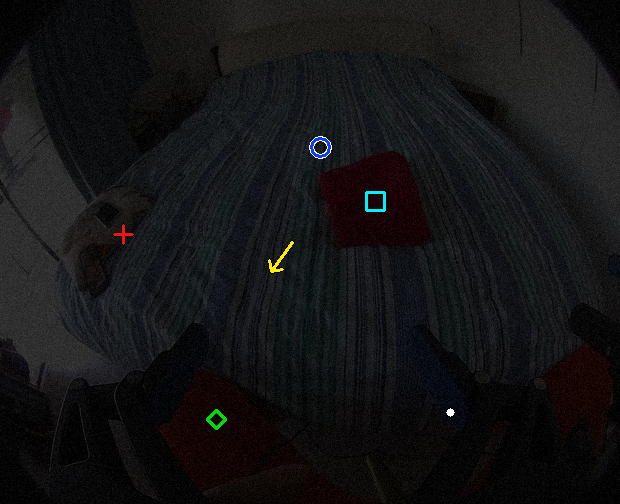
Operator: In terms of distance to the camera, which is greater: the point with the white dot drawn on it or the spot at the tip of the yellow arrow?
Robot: the spot at the tip of the yellow arrow
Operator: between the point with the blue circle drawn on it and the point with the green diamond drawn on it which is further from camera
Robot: the point with the blue circle drawn on it
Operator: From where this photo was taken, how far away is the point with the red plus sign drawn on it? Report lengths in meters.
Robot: 0.554 meters
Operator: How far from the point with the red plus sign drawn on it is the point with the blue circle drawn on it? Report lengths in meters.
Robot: 0.645 meters
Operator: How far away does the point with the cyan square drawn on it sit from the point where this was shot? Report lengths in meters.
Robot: 0.430 meters
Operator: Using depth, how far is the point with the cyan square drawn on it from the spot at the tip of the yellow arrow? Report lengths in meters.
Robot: 0.232 meters
